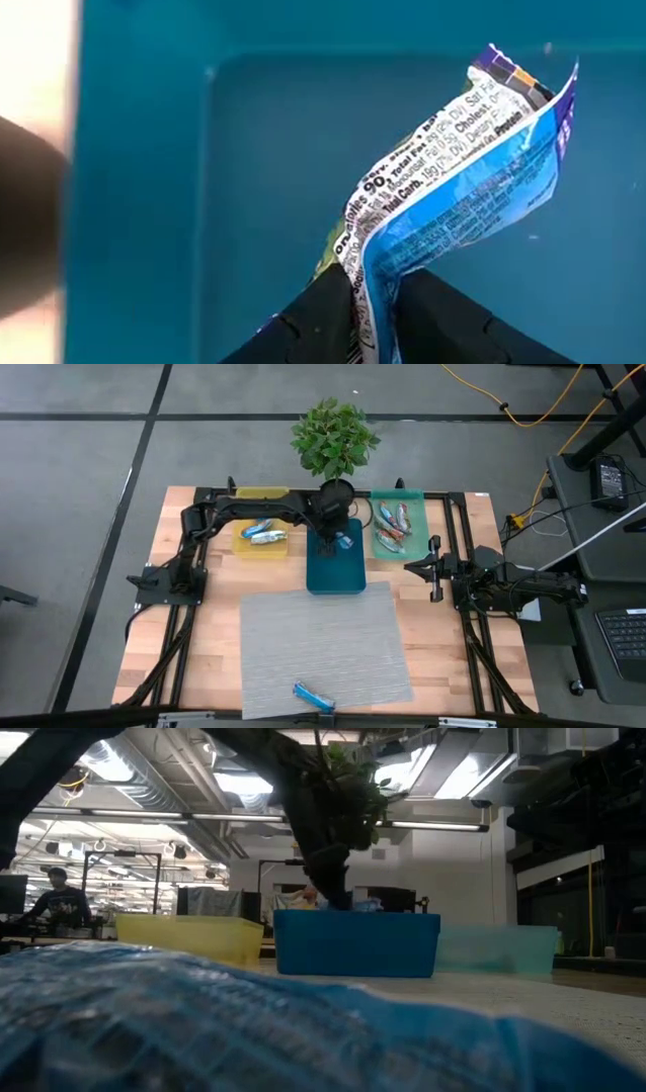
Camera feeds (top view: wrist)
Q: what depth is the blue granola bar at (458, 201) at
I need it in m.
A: Close to 0.097 m.
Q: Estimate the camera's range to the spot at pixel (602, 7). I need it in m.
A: The camera is 0.154 m from the spot at pixel (602, 7).
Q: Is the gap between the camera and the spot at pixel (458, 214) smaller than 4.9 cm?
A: no
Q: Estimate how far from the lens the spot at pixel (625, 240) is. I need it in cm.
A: Roughly 17.3 cm from the viewpoint.
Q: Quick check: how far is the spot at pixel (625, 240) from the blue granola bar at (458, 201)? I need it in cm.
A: ~12.1 cm
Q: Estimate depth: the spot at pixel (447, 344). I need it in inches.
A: 2.6 in, roughly.
